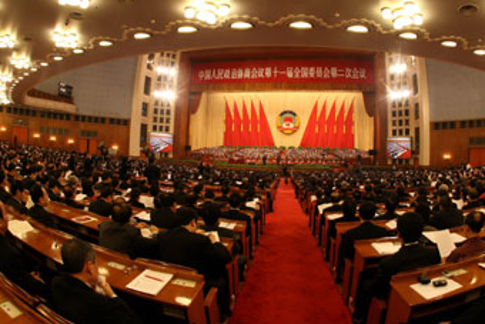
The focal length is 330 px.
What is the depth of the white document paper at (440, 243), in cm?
322.1
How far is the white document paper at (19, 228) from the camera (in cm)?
355.1
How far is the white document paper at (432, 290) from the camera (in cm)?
231.2
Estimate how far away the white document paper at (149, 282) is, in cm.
238.2
